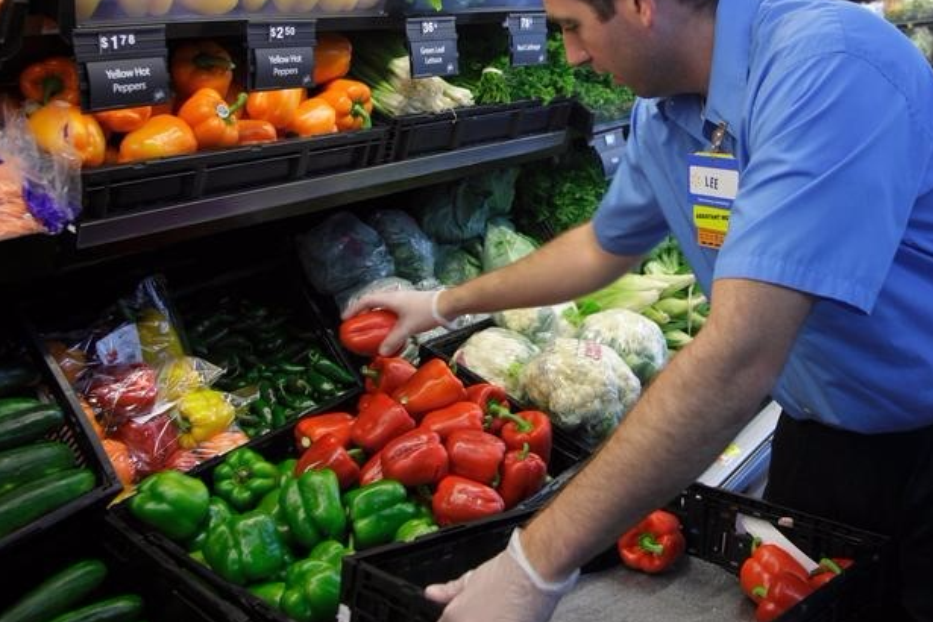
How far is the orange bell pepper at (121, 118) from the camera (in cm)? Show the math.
Edges: (95, 115), (155, 107)
Actual size ~ 12.5 cm
Size in pixels = sqrt((155 - 95)**2 + (115 - 107)**2) = 61 px
Focal length ~ 1030 px
Distance from the camera = focal length * actual size / size in pixels = 1030 * 12.5 / 61 = 211.1 cm
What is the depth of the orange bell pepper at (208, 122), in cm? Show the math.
Edges: (177, 114), (238, 114)
Actual size ~ 13.4 cm
Size in pixels = 238 - 177 = 61 px
Distance from the camera = focal length * actual size / size in pixels = 1030 * 13.4 / 61 = 226.3 cm
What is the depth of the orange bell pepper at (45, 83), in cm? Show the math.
Edges: (18, 81), (79, 81)
Actual size ~ 12.4 cm
Size in pixels = 79 - 18 = 61 px
Distance from the camera = focal length * actual size / size in pixels = 1030 * 12.4 / 61 = 209.4 cm
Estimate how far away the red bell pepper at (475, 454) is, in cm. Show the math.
Edges: (445, 444), (502, 462)
Actual size ~ 13.9 cm
Size in pixels = sqrt((502 - 445)**2 + (462 - 444)**2) = 60 px
Distance from the camera = focal length * actual size / size in pixels = 1030 * 13.9 / 60 = 238.6 cm
